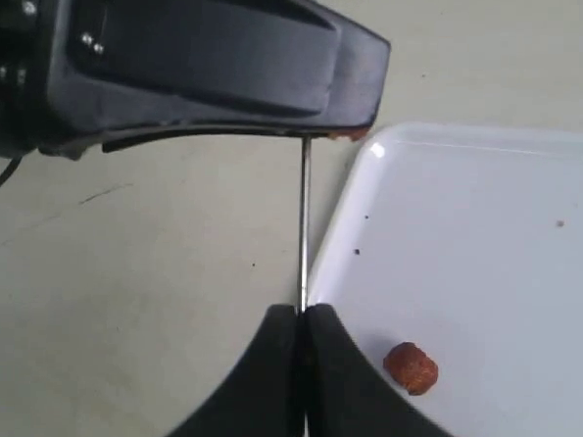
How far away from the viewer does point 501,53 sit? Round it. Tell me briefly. The camera is separated from point 501,53 by 32 centimetres.
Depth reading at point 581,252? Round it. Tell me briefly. The camera's distance to point 581,252 comes out to 25 centimetres.
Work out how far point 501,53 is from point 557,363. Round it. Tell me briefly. From point 501,53 to point 557,363 it is 20 centimetres.
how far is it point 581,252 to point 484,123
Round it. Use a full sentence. Measured in 3D, the distance from point 581,252 to point 484,123 is 10 centimetres.
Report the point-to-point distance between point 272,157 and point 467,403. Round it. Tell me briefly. The straight-line distance between point 272,157 and point 467,403 is 21 centimetres.
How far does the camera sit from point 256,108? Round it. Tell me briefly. The camera's distance to point 256,108 comes out to 9 centimetres.
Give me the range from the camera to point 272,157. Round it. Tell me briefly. The image puts point 272,157 at a depth of 37 centimetres.
